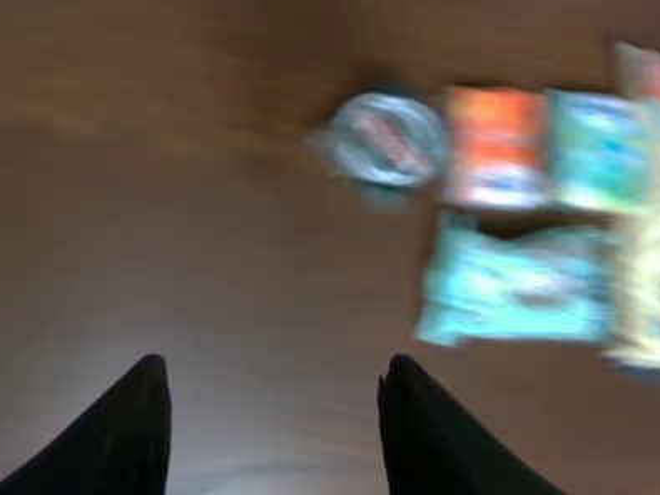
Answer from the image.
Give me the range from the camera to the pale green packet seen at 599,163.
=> The depth is 13.5 inches.
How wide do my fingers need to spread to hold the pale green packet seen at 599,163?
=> My estimate is 2.5 inches.
